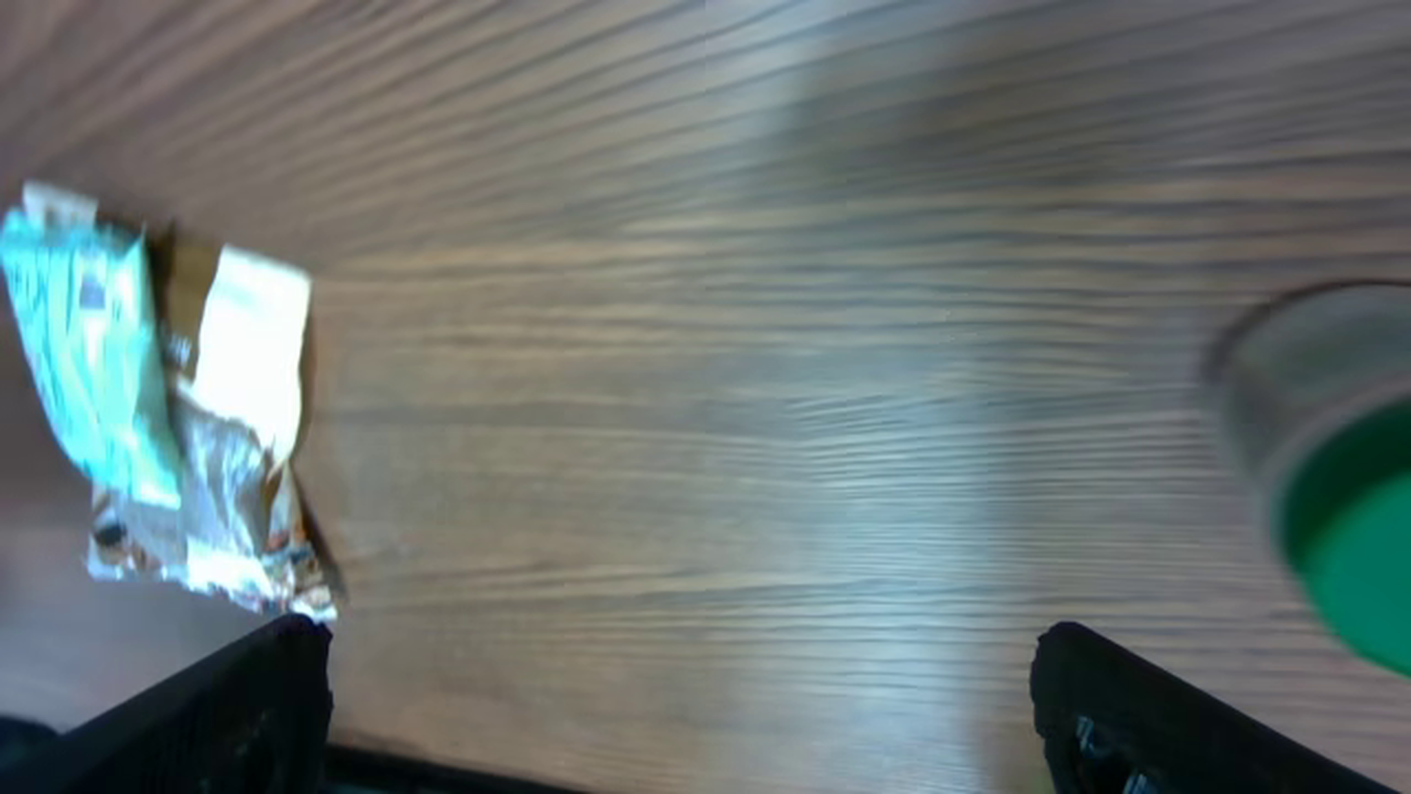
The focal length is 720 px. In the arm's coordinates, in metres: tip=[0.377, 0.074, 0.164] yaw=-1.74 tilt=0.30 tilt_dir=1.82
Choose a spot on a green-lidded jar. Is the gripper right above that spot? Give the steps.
Green-lidded jar: at (1310, 365)
Going straight down, the gripper lands at: (842, 241)
Error right in the picture: about 0.126 m
Error up in the picture: about -0.010 m
Picture right, in the arm's axes = (cos(yaw), sin(yaw)) = (cos(-1.74), sin(-1.74)) = (-0.168, -0.986)
Picture up, in the arm's axes = (-sin(yaw), cos(yaw)) = (0.986, -0.168)
Move = error right * picture right + error up * picture up = 0.126 * (-0.168, -0.986) + (-0.010) * (0.986, -0.168) = (-0.031, -0.123) m
Goal = tip + move = (0.377, 0.074) + (-0.031, -0.123) = (0.346, -0.049) m
Distance to move = sqrt((-0.031)^2 + (-0.123)^2) = 0.127 m
Lined up (within 0.02 m)? 0.127 >= 0.02, so no
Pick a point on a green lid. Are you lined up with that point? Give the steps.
Green lid: at (1350, 495)
Going straight down, the gripper lands at: (842, 241)
Error right in the picture: about 0.119 m
Error up in the picture: about -0.017 m
Picture right, in the arm's axes = (cos(yaw), sin(yaw)) = (cos(-1.74), sin(-1.74)) = (-0.168, -0.986)
Picture up, in the arm's axes = (-sin(yaw), cos(yaw)) = (0.986, -0.168)
Move = error right * picture right + error up * picture up = 0.119 * (-0.168, -0.986) + (-0.017) * (0.986, -0.168) = (-0.037, -0.114) m
Goal = tip + move = (0.377, 0.074) + (-0.037, -0.114) = (0.340, -0.040) m
Distance to move = sqrt((-0.037)^2 + (-0.114)^2) = 0.120 m
Lined up (within 0.02 m)? 0.120 >= 0.02, so no
